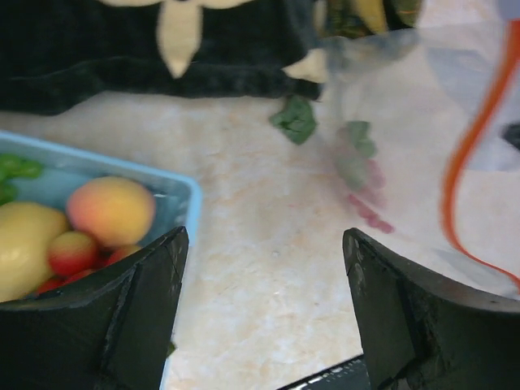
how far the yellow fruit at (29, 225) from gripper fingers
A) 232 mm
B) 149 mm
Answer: A
